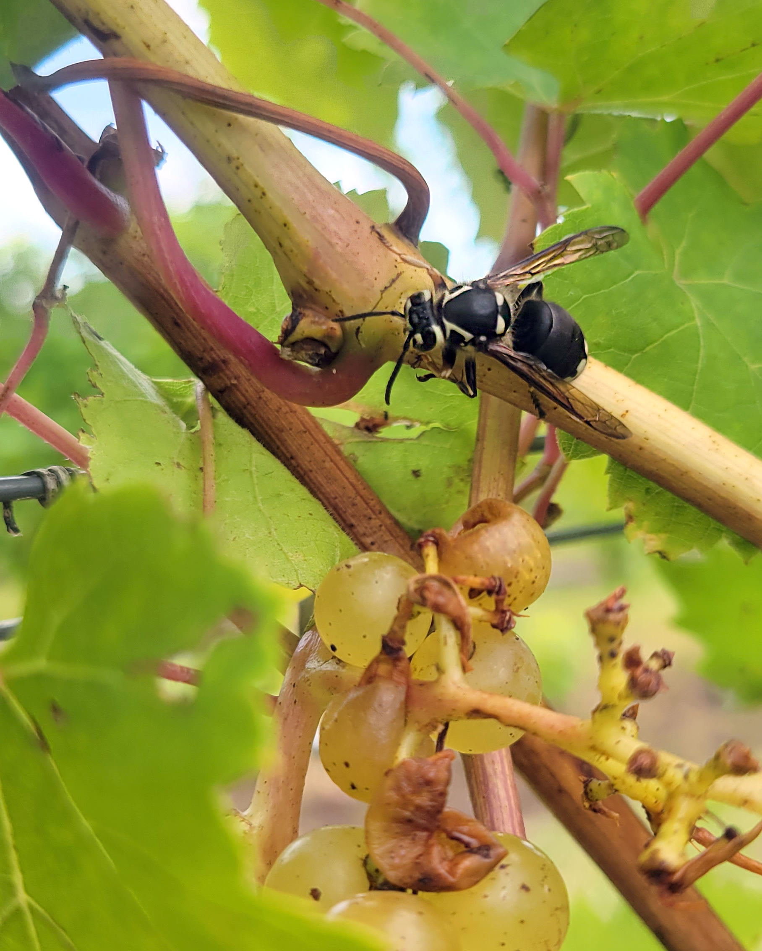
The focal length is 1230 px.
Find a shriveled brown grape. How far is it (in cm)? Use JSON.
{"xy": [498, 550], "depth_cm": 10.3}
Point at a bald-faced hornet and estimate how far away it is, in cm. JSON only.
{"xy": [511, 329], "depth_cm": 13.3}
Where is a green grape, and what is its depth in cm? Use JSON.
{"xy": [487, 675], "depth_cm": 10.3}
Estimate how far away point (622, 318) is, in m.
0.137
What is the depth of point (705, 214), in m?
0.151
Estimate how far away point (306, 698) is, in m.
0.110
